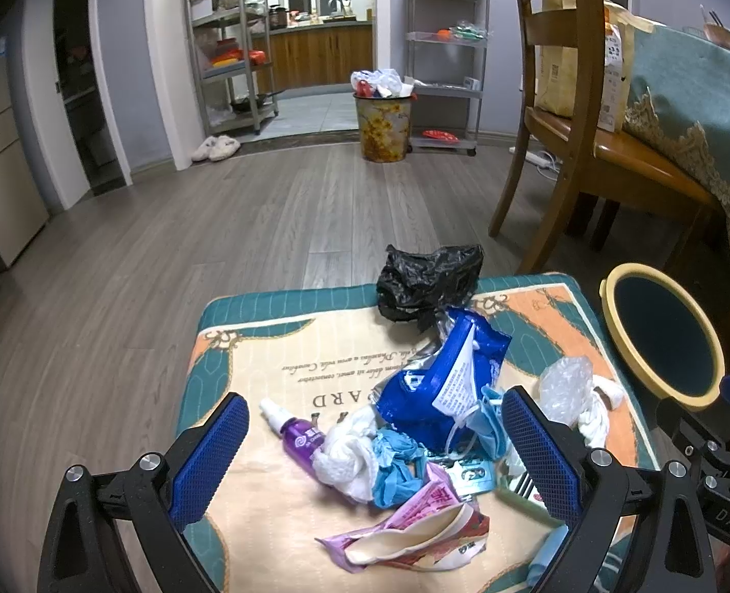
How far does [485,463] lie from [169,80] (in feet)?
6.36

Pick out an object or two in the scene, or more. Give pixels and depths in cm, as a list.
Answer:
- patterned cushion (253, 366): 31.9 cm
- black bag (427, 279): 30.6 cm
- purple spray bottle (296, 436): 24.0 cm
- full floral trash can (381, 126): 112.2 cm
- blue wipes pack (442, 382): 23.3 cm
- pink wrapper (412, 530): 15.3 cm

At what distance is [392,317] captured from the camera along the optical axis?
13.20 inches

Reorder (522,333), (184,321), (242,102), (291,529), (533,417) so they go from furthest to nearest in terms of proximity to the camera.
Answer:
(242,102) → (184,321) → (522,333) → (291,529) → (533,417)

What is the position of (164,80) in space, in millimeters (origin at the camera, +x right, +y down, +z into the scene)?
(-1037, -1113, 1081)

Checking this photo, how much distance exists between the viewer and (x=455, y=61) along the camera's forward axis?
111.6cm

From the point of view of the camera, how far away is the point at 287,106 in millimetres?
2334

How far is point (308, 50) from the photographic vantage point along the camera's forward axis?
2345 millimetres

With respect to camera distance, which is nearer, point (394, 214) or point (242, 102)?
point (394, 214)

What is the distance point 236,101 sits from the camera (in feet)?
6.31

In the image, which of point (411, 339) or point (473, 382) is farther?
point (411, 339)

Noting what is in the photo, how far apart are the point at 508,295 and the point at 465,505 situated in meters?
0.29

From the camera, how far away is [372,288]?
1.272 ft

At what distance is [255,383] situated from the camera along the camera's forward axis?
12.01 inches

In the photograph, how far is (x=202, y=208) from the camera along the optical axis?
107.0 cm

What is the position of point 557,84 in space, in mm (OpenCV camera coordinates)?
(355, -406, 410)

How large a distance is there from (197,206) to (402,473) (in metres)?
1.22

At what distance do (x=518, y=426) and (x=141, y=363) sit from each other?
2.516ft
